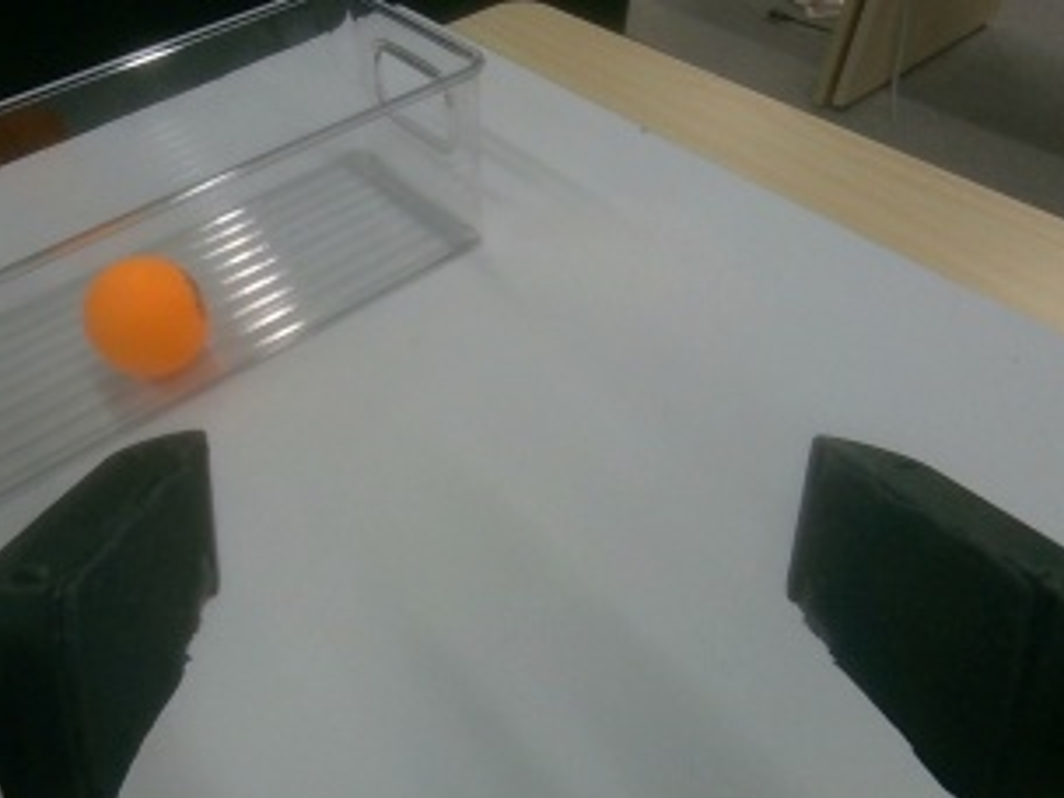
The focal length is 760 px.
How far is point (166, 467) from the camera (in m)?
0.08
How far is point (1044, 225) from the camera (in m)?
0.33
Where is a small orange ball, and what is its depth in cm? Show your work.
Position in the image: (141, 302)
Opposite edges: (92, 344), (198, 290)
Size in the image = √((198 − 92)² + (344 − 290)²) = 119 px
True size ≈ 4.0 cm
Depth = focal length × true size ÷ size in the image = 760 × 4.0 ÷ 119 = 25.5 cm
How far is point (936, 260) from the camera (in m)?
0.32
